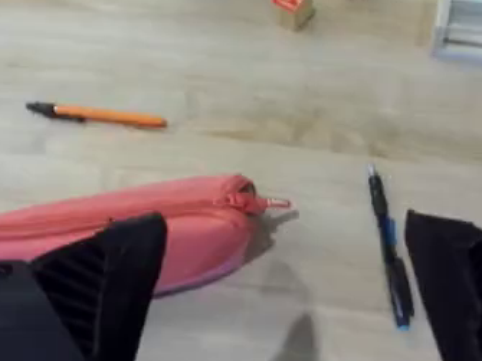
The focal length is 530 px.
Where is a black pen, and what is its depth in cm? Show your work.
Position in the image: (396, 272)
Edges: (371, 165), (408, 328)
Size in the image = sqrt((408 - 371)**2 + (328 - 165)**2) = 167 px
Physical size ~ 14.1 cm
Distance = focal length * physical size / size in the image = 530 * 14.1 / 167 = 44.7 cm
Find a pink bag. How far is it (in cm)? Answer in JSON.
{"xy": [205, 204], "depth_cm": 38.6}
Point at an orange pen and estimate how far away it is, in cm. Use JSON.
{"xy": [69, 112], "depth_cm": 51.7}
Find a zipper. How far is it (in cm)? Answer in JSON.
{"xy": [239, 197], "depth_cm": 39.3}
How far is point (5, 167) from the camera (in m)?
0.510
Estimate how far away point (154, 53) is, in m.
0.545
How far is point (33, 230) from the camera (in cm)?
38.1
